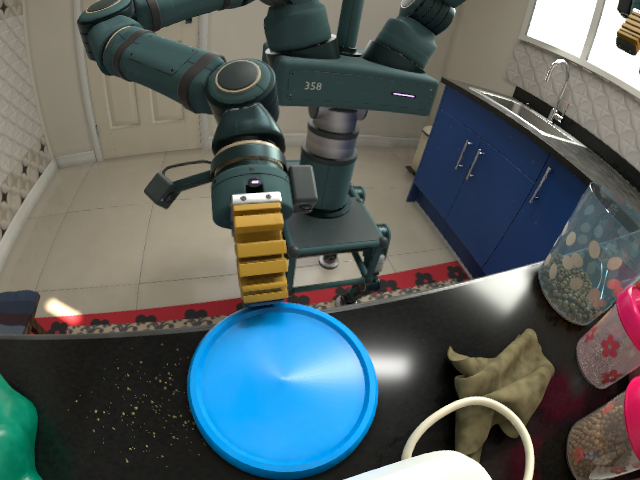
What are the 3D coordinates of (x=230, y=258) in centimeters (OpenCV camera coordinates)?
(-41.8, 8.6, 139.9)

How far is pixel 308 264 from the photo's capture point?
144.4 centimetres

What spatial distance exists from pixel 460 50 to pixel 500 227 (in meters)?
1.592

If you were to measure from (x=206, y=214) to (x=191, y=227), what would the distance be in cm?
12.6

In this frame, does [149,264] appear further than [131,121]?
No

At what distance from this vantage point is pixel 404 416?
205 mm

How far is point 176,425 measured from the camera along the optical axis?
0.175m

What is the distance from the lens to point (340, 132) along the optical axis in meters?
0.762

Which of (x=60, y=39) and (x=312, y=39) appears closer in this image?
(x=312, y=39)

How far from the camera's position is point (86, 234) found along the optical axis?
1.347 meters

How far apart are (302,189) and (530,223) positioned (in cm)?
118.9

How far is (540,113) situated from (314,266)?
5.224 ft

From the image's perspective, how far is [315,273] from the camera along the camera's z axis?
140.9 centimetres

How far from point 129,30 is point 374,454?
52.1cm

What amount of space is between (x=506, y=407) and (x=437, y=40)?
2.568m

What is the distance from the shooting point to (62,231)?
1.327 metres

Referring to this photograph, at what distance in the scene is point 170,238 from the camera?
4.692 ft

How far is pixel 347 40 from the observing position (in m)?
0.638

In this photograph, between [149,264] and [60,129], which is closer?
[149,264]

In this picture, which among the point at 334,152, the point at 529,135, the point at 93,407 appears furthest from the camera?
the point at 529,135

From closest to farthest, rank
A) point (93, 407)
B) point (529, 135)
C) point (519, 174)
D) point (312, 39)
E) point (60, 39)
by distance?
point (93, 407), point (312, 39), point (529, 135), point (519, 174), point (60, 39)

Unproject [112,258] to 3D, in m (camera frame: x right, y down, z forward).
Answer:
(-1.013, 0.090, 1.272)

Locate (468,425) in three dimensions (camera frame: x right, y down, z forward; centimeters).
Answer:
(11.0, 13.7, 18.2)
